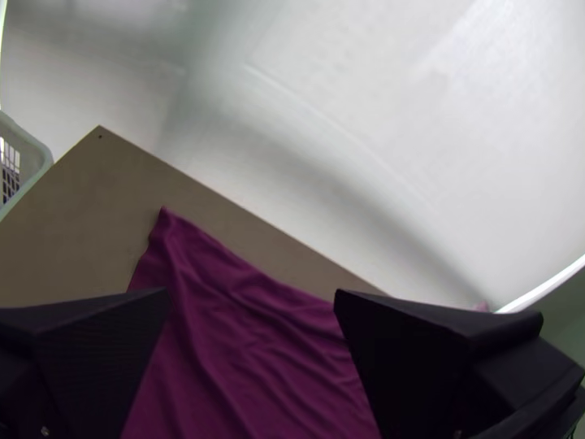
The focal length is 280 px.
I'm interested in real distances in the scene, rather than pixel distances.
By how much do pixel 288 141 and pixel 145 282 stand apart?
13.58 inches

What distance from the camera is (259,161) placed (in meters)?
0.540

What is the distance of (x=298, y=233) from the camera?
26.40 inches

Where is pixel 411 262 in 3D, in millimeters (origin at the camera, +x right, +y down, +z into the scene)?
(333, 115, 724)

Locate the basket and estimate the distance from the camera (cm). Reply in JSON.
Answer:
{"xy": [30, 147], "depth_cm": 30.4}

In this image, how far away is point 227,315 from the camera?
36.9 cm

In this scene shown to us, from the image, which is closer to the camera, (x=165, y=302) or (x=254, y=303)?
(x=165, y=302)

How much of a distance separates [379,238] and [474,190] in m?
0.265

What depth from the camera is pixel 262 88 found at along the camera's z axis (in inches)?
17.06

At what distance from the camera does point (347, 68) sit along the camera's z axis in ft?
1.305

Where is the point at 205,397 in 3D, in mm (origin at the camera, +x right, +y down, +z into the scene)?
(-98, 217, 279)

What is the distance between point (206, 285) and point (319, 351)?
0.214 metres

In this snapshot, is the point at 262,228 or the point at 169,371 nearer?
the point at 169,371

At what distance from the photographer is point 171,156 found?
531mm

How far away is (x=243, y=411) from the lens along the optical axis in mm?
298

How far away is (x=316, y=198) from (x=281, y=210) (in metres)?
0.084

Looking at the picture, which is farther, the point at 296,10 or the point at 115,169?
the point at 115,169

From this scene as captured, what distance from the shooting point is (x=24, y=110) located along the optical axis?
0.404 m
